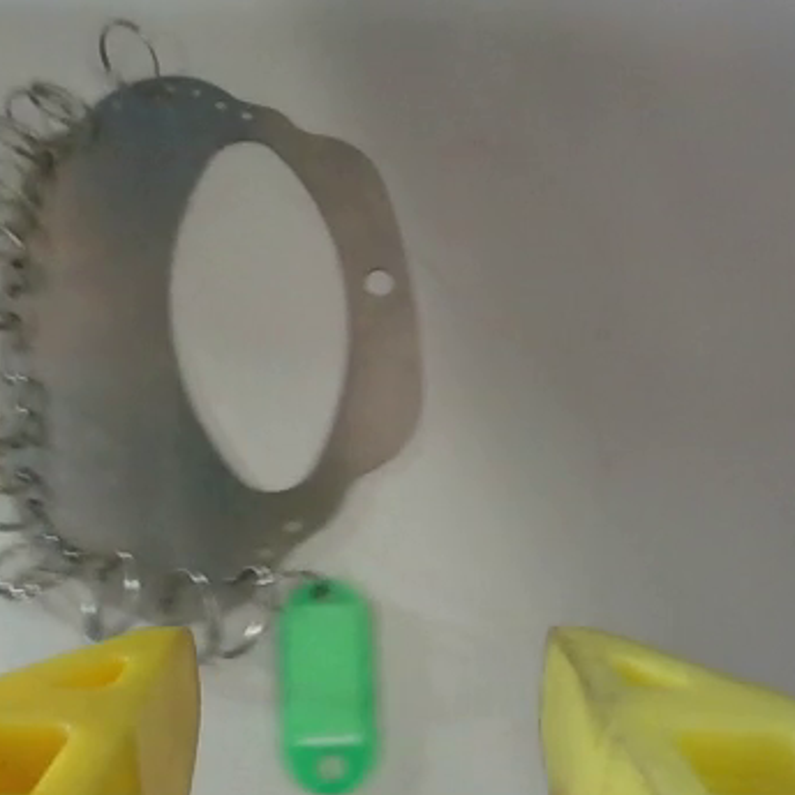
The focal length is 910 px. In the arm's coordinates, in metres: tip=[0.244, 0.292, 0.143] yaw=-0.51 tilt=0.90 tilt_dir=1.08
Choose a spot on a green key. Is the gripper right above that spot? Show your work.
Green key: pixel (324, 636)
Spot straight below the gripper: (382, 726)
Offset right in the image ≈ -0.013 m
Offset up in the image ≈ 0.020 m
Image right, in the arm's axes = (cos(yaw), sin(yaw)) = (cos(-0.51), sin(-0.51)) = (0.873, -0.488)
Image up, in the arm's axes = (-sin(yaw), cos(yaw)) = (0.488, 0.873)
Move = offset right × image right + offset up × image up = -0.013 × (0.873, -0.488) + 0.020 × (0.488, 0.873) = (-0.002, 0.024) m
Goal = tip + move = (0.244, 0.292) + (-0.002, 0.024) = (0.242, 0.316) m
Length of the move = √((-0.002)² + 0.024²) = 0.024 m
Lined up (within 0.02 m)? 0.024 ≥ 0.02, so no
